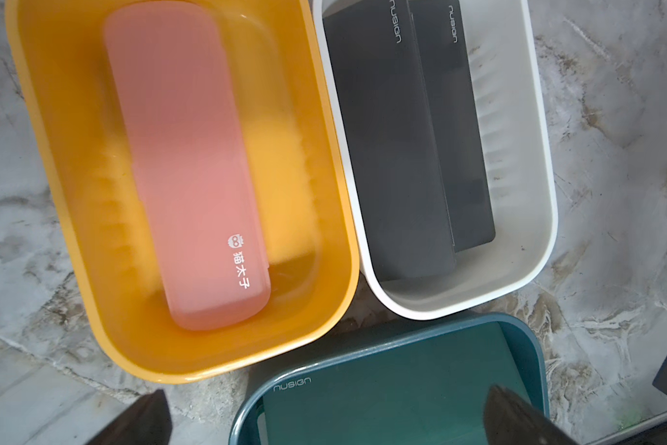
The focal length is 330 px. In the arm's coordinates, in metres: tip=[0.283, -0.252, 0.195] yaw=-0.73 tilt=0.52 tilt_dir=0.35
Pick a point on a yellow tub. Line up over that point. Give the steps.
Yellow tub: pixel (42, 121)
Going straight down, the gripper lands at: (272, 285)
Offset right in the image: about -0.126 m
Offset up in the image: about 0.102 m
Image right, in the arm's axes = (cos(yaw), sin(yaw)) = (cos(-0.73), sin(-0.73)) = (0.745, -0.667)
Image up, in the arm's axes = (-sin(yaw), cos(yaw)) = (0.667, 0.745)
Move = offset right * image right + offset up * image up = -0.126 * (0.745, -0.667) + 0.102 * (0.667, 0.745) = (-0.026, 0.160) m
Target = tip + move = (0.283, -0.252) + (-0.026, 0.160) = (0.257, -0.092) m
Length of the move = sqrt((-0.026)^2 + 0.160^2) = 0.162 m
Lined up to begin with (within 0.02 m)? 0.162 >= 0.02, so no
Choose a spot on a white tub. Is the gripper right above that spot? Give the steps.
White tub: pixel (528, 121)
Going straight down, the gripper lands at: (272, 285)
Offset right in the image: about 0.196 m
Offset up in the image: about 0.120 m
Image right, in the arm's axes = (cos(yaw), sin(yaw)) = (cos(-0.73), sin(-0.73)) = (0.745, -0.667)
Image up, in the arm's axes = (-sin(yaw), cos(yaw)) = (0.667, 0.745)
Move = offset right * image right + offset up * image up = 0.196 * (0.745, -0.667) + 0.120 * (0.667, 0.745) = (0.226, -0.041) m
Target = tip + move = (0.283, -0.252) + (0.226, -0.041) = (0.509, -0.293) m
Length of the move = sqrt(0.226^2 + (-0.041)^2) = 0.230 m
Lined up (within 0.02 m)? 0.230 >= 0.02, so no
